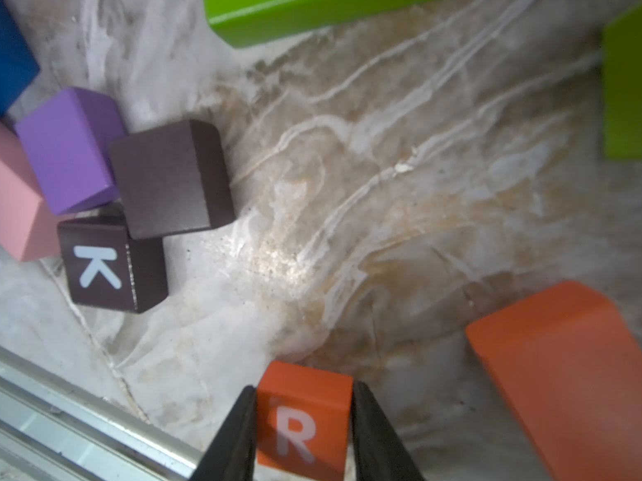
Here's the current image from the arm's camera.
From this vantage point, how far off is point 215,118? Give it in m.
0.086 meters.
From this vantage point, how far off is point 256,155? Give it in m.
0.086 meters.
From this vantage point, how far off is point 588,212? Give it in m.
0.074 meters.
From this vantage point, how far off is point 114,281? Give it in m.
0.089 meters.
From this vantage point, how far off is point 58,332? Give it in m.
0.122 meters.
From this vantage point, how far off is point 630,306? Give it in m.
0.076 meters.
